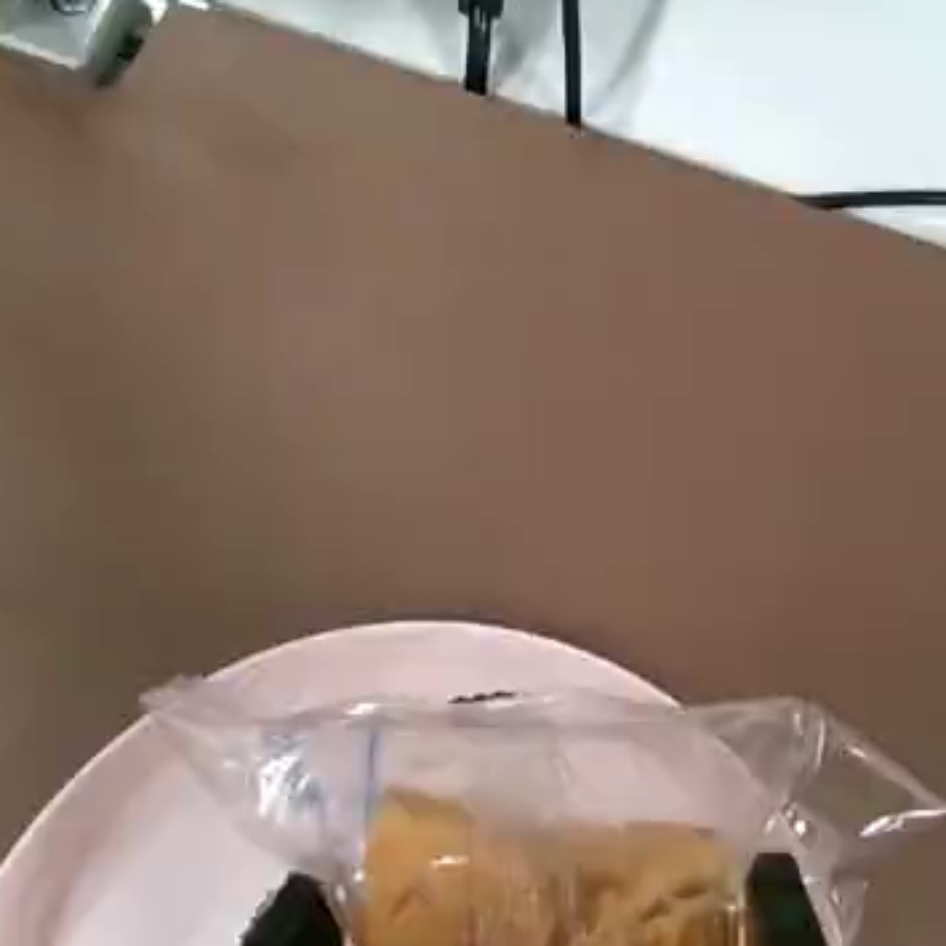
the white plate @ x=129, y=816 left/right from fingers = 9.4 cm to the left
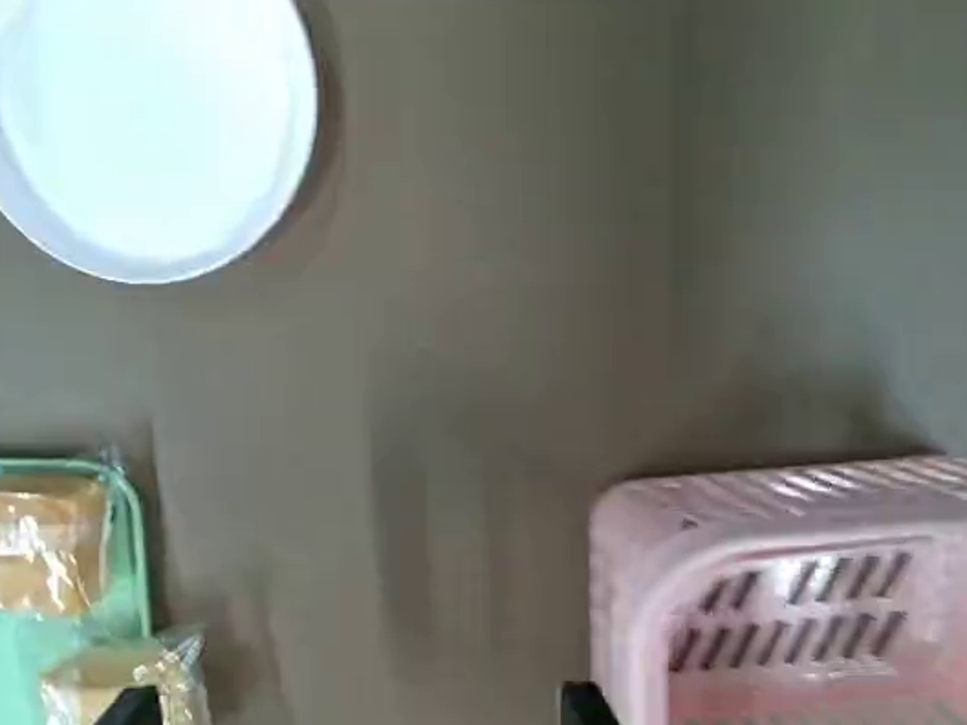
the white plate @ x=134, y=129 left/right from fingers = 13.8 cm to the left
